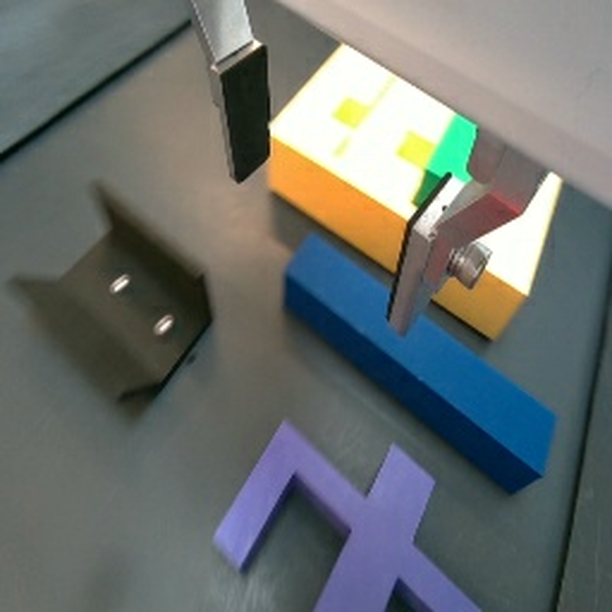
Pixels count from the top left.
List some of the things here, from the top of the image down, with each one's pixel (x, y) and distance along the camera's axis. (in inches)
- yellow box: [355, 151]; 12.7 in
- black metal bracket: [130, 309]; 11.7 in
- blue rectangular block: [500, 429]; 9.4 in
- purple plastic shape: [378, 558]; 8.2 in

